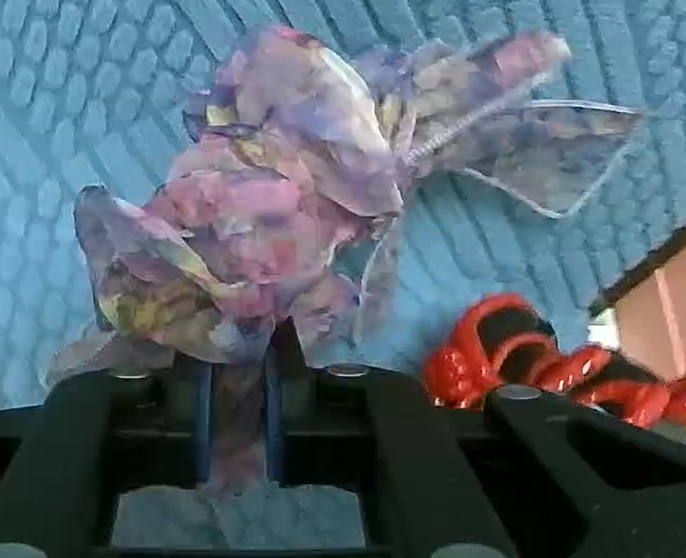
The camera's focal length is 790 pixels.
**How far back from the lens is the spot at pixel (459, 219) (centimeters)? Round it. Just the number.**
29

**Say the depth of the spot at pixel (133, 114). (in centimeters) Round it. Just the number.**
23

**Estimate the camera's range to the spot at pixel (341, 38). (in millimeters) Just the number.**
221

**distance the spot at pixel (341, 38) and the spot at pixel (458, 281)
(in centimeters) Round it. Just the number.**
12

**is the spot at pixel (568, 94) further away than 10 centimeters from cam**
Yes

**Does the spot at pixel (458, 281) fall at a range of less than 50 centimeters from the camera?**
Yes

